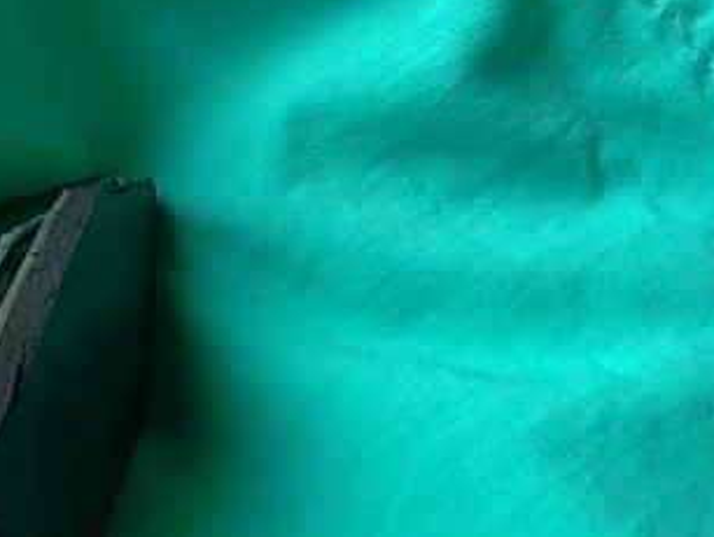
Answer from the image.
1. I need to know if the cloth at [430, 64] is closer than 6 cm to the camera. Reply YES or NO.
NO
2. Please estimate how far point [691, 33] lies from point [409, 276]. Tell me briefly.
The segment joining point [691, 33] and point [409, 276] has a length of 49 mm.
